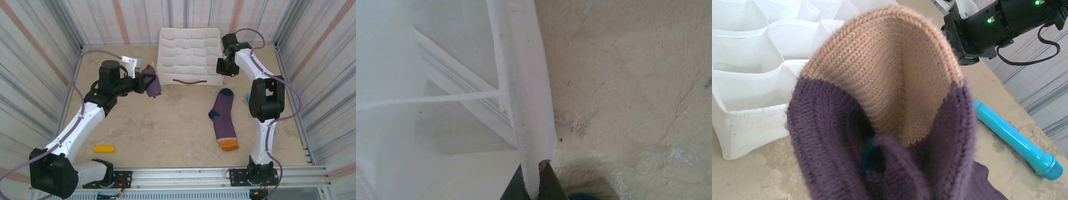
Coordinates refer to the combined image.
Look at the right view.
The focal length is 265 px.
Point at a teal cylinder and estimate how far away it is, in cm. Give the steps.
Location: (1015, 138)
Opposite edges: (975, 99), (1059, 177)
Size in the image = sqrt((1059 - 975)**2 + (177 - 99)**2) = 115 px
Physical size ~ 23.0 cm
Depth = focal length * physical size / size in the image = 265 * 23.0 / 115 = 53.0 cm
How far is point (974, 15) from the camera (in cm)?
36.5
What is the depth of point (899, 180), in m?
0.066
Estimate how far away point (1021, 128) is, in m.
0.633
